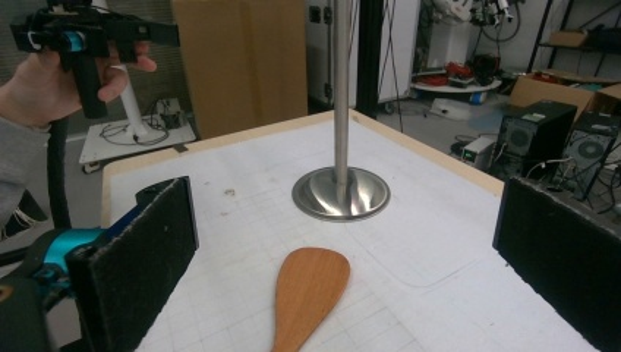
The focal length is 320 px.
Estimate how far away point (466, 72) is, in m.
2.685
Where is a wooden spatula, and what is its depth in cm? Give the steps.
Pixel: (314, 275)
Edge pixels: (275, 298), (335, 302)
Span in pixels = √((335 − 275)² + (302 − 298)²) = 60 px
Real span ≈ 6.0 cm
Depth = focal length × real span ÷ span in pixels = 320 × 6.0 ÷ 60 = 32.0 cm
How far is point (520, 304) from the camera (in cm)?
30.7
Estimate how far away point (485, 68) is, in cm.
289.6
